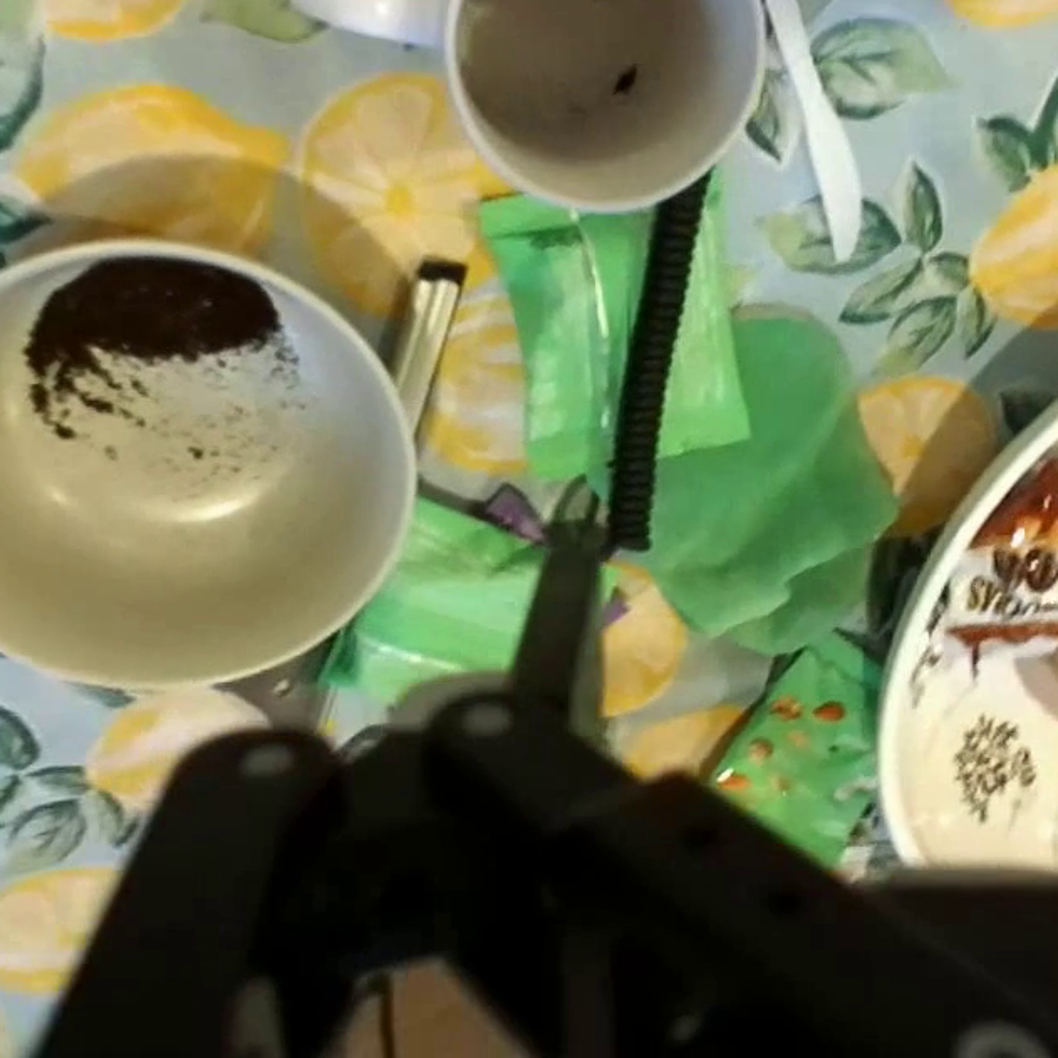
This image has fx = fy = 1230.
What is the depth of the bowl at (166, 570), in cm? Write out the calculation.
Actual size: about 13.4 cm
Edges: (106, 685), (183, 247)
Size in pixels = sqrt((183 - 106)^2 + (685 - 247)^2) = 445 px
Distance from the camera = focal length * actual size / size in pixels = 1230 * 13.4 / 445 = 37.0 cm
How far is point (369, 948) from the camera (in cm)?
11.4
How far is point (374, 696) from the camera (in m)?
0.47
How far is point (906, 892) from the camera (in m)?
0.10
